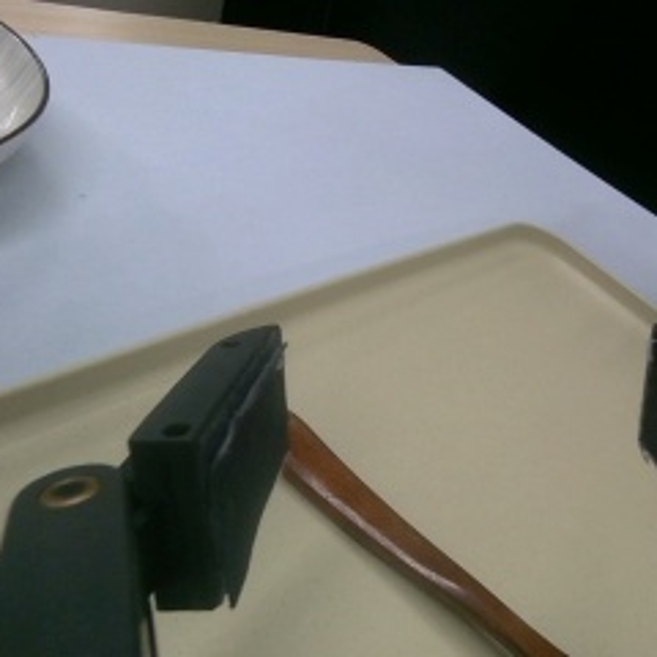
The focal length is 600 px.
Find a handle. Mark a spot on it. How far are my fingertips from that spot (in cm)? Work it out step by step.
Where the fingertips would meet: pixel (458, 368), depth ≈ 11.4 cm
Handle: pixel (376, 526), depth ≈ 16.8 cm
Forward = object depth - fingertip depth = 16.8 - 11.4 = 5.4 cm
Right of the fingertips ≈ -1.9 cm
Down from the fingertips ≈ 4.8 cm
Distance = √(forward² + right² + down²) = √(5.4² + (-1.9)² + 4.8²) = 7.5 cm
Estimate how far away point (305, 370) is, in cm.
21.2
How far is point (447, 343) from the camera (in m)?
0.261
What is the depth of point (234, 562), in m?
0.076
